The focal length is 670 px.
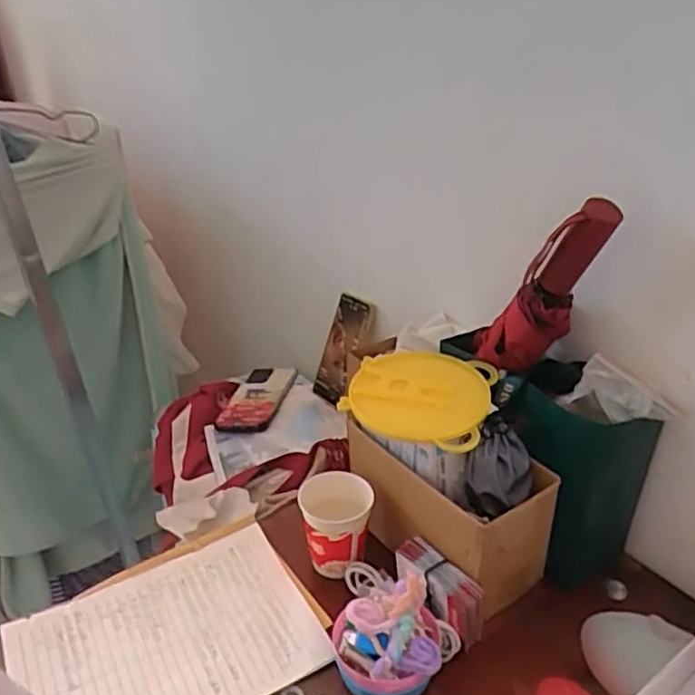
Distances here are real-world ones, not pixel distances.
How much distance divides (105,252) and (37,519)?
43.5 cm

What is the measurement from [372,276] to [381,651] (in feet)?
3.198

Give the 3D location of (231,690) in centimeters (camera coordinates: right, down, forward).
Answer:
(-9.8, 29.0, 56.1)

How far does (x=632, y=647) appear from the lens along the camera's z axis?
0.593 metres

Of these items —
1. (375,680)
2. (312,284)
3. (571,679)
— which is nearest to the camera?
(375,680)

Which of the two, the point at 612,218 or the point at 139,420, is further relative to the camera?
the point at 139,420

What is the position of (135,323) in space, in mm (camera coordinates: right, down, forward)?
(-323, -36, 1019)

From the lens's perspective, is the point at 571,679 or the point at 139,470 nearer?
the point at 571,679

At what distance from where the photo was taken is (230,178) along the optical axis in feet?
3.319

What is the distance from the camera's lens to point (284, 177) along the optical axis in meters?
1.032

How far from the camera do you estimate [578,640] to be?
59.2 centimetres

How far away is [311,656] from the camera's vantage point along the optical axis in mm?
585

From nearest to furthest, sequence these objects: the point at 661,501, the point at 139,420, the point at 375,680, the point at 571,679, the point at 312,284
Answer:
the point at 375,680 < the point at 571,679 < the point at 661,501 < the point at 139,420 < the point at 312,284

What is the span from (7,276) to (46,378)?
167 millimetres

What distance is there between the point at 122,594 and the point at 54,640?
68mm

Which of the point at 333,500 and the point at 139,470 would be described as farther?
the point at 139,470

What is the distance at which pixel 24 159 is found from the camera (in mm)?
857

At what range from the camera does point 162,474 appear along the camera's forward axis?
2.937 ft

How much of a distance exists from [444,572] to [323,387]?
42.1 cm

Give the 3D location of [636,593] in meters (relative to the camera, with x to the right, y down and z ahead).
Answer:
(0.283, 0.241, 0.648)

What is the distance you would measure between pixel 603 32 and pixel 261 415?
624 mm

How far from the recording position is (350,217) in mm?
1204

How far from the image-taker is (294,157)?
0.959 meters
